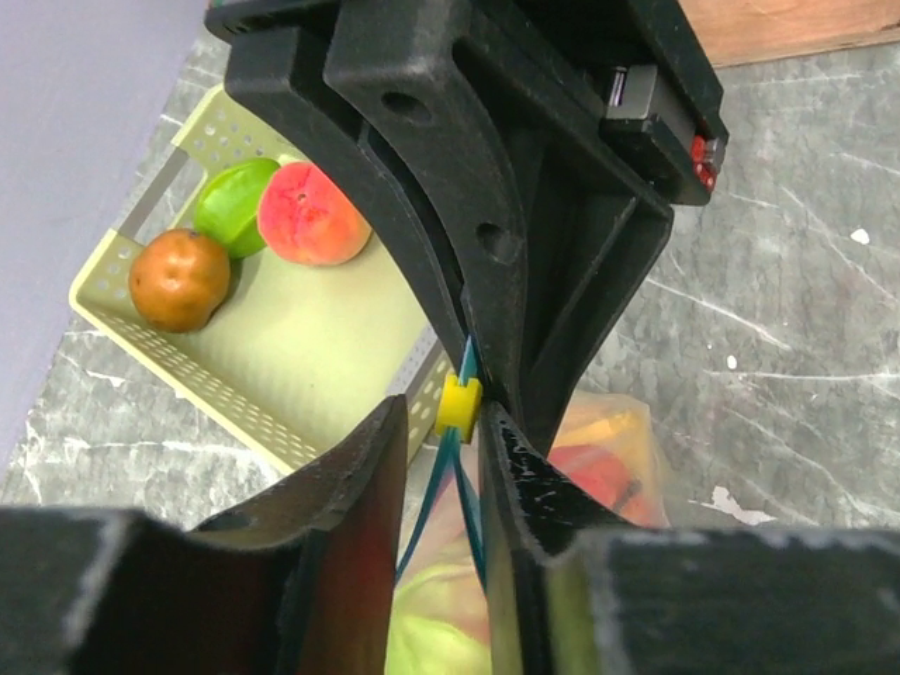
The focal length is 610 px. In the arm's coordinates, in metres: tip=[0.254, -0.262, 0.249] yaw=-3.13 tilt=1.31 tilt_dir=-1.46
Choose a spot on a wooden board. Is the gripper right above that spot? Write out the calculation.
Wooden board: pixel (753, 31)
Spot straight below the gripper: (599, 521)
Offset right in the picture ≈ 0.134 m
Offset up in the picture ≈ 0.317 m
Picture right, in the arm's axes = (cos(yaw), sin(yaw)) = (cos(-3.13), sin(-3.13)) = (-1.000, -0.012)
Picture up, in the arm's axes = (-sin(yaw), cos(yaw)) = (0.012, -1.000)
Move = offset right × picture right + offset up × picture up = 0.134 × (-1.000, -0.012) + 0.317 × (0.012, -1.000) = (-0.130, -0.319) m
Goal = tip + move = (0.254, -0.262) + (-0.130, -0.319) = (0.124, -0.581) m
Distance to move = √((-0.130)² + (-0.319)²) = 0.344 m
Lined up (within 0.02 m)? 0.344 ≥ 0.02, so no
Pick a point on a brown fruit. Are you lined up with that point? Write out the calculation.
Brown fruit: pixel (182, 263)
Spot straight below the gripper: (599, 521)
Offset right in the picture ≈ -0.278 m
Offset up in the picture ≈ 0.183 m
Picture right, in the arm's axes = (cos(yaw), sin(yaw)) = (cos(-3.13), sin(-3.13)) = (-1.000, -0.012)
Picture up, in the arm's axes = (-sin(yaw), cos(yaw)) = (0.012, -1.000)
Move = offset right × picture right + offset up × picture up = -0.278 × (-1.000, -0.012) + 0.183 × (0.012, -1.000) = (0.280, -0.180) m
Goal = tip + move = (0.254, -0.262) + (0.280, -0.180) = (0.534, -0.442) m
Distance to move = √(0.280² + (-0.180)²) = 0.333 m
Lined up (within 0.02 m)? 0.333 ≥ 0.02, so no
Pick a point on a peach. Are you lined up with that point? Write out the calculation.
Peach: pixel (314, 228)
Spot straight below the gripper: (599, 521)
Offset right in the picture ≈ -0.168 m
Offset up in the picture ≈ 0.191 m
Picture right, in the arm's axes = (cos(yaw), sin(yaw)) = (cos(-3.13), sin(-3.13)) = (-1.000, -0.012)
Picture up, in the arm's axes = (-sin(yaw), cos(yaw)) = (0.012, -1.000)
Move = offset right × picture right + offset up × picture up = -0.168 × (-1.000, -0.012) + 0.191 × (0.012, -1.000) = (0.170, -0.189) m
Goal = tip + move = (0.254, -0.262) + (0.170, -0.189) = (0.424, -0.451) m
Distance to move = √(0.170² + (-0.189)²) = 0.254 m
Lined up (within 0.02 m)? 0.254 ≥ 0.02, so no
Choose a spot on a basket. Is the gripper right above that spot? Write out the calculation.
Basket: pixel (314, 343)
Spot straight below the gripper: (599, 521)
Offset right in the picture ≈ -0.201 m
Offset up in the picture ≈ 0.134 m
Picture right, in the arm's axes = (cos(yaw), sin(yaw)) = (cos(-3.13), sin(-3.13)) = (-1.000, -0.012)
Picture up, in the arm's axes = (-sin(yaw), cos(yaw)) = (0.012, -1.000)
Move = offset right × picture right + offset up × picture up = -0.201 × (-1.000, -0.012) + 0.134 × (0.012, -1.000) = (0.203, -0.132) m
Goal = tip + move = (0.254, -0.262) + (0.203, -0.132) = (0.457, -0.394) m
Distance to move = √(0.203² + (-0.132)²) = 0.242 m
Lined up (within 0.02 m)? 0.242 ≥ 0.02, so no
